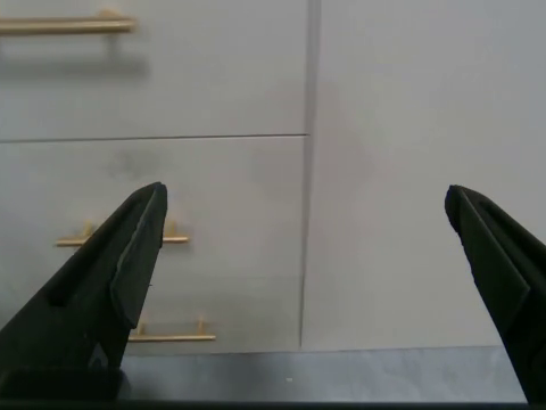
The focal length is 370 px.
**Report the depth value at the point at column 407, row 163.**
roughly 15.2 inches

**What's the camera depth reading for the point at column 321, row 294?**
roughly 22.3 inches

**What's the straight distance from the point at column 509, row 191 over to the point at column 421, row 207?**
roughly 3.9 inches

**From the camera, how far is the point at column 421, row 207?**
roughly 17.1 inches

**Estimate the true distance between the point at column 321, row 294 and the point at column 204, row 175.**
roughly 11.1 inches

**Based on this photo, what's the distance between the point at column 325, row 254 and the point at column 407, row 163?**
roughly 6.7 inches

**How far is the point at column 204, row 175 from where the picture was taken?**
roughly 15.4 inches

